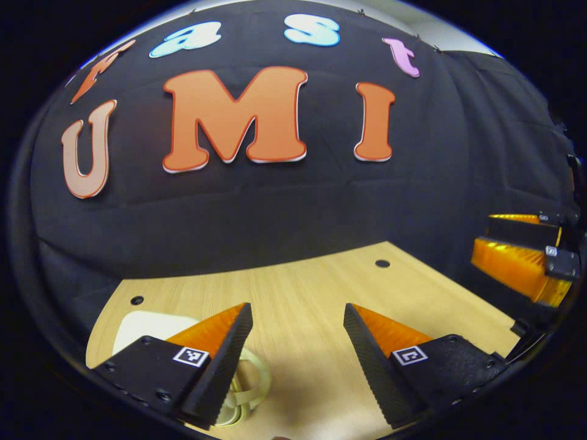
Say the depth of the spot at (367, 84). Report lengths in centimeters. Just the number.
46.0
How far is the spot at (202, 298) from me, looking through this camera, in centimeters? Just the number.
50.4
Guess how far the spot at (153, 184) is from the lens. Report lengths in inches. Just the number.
17.3
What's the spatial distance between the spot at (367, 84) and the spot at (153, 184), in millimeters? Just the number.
745
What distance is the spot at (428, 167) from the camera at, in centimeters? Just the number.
65.7
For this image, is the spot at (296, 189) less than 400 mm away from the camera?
No
